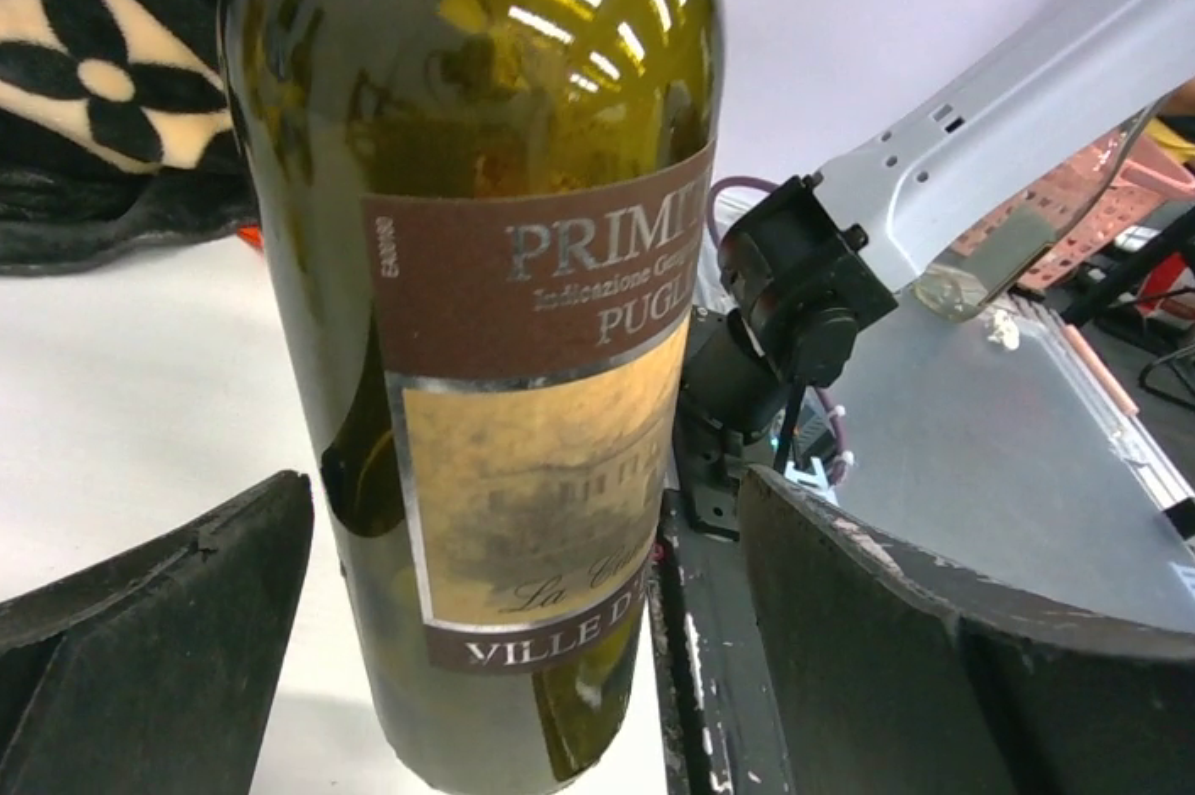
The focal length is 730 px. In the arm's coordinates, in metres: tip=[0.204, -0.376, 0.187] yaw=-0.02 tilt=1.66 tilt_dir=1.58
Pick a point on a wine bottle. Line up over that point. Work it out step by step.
Wine bottle: pixel (474, 120)
Where the gripper would land: (523, 484)
Offset right in the image ≈ -0.032 m
Offset up in the image ≈ -0.014 m (measured in the arm's xy plane; from this camera angle, the point appears above the landing spot)
Image right, in the arm's axes = (cos(yaw), sin(yaw)) = (cos(-0.02), sin(-0.02)) = (1.000, -0.020)
Image up, in the arm's axes = (-sin(yaw), cos(yaw)) = (0.020, 1.000)
Move = offset right × image right + offset up × image up = -0.032 × (1.000, -0.020) + (-0.014) × (0.020, 1.000) = (-0.032, -0.013) m
Goal = tip + move = (0.204, -0.376) + (-0.032, -0.013) = (0.172, -0.389) m
Distance to move = √((-0.032)² + (-0.013)²) = 0.035 m
Lined up already (within 0.02 m)? 0.035 ≥ 0.02, so no
